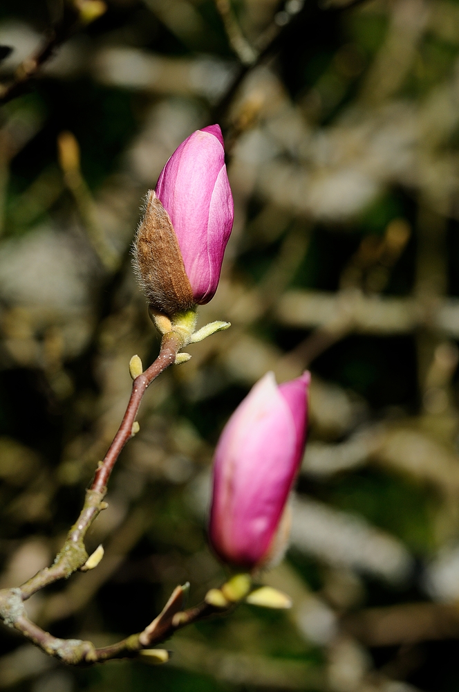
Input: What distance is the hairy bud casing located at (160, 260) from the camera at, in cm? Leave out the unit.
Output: 21.7
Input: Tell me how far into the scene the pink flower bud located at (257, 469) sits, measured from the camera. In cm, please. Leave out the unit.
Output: 20.8
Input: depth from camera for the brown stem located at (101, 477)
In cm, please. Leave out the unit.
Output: 20.5
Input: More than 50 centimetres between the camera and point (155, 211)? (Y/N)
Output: N
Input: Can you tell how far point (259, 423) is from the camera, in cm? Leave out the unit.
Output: 20.9
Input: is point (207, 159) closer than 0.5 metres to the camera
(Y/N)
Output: Y
